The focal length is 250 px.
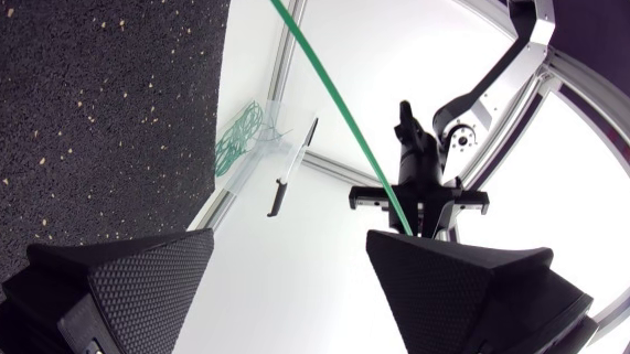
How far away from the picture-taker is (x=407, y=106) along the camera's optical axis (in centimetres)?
28.7

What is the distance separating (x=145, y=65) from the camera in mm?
199

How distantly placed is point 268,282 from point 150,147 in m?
0.46

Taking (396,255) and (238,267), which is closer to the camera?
(396,255)

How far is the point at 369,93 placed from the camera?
2.416ft

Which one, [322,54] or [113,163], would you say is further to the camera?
[322,54]

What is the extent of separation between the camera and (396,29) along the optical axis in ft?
1.92

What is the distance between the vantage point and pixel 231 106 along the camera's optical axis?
0.52m

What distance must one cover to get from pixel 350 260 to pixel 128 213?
0.60m

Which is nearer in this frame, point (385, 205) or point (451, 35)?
point (385, 205)

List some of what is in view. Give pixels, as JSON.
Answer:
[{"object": "tie", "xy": [337, 89]}]

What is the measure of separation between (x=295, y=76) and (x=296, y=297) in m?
0.65

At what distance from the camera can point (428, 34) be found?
0.57 m

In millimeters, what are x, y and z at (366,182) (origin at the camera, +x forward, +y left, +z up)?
(921, -193, -21)

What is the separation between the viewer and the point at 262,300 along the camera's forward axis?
554 millimetres

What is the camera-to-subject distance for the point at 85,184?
16.9 cm

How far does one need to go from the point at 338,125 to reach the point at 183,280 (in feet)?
2.63

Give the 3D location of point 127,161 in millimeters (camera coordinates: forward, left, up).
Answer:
(231, 216, 17)
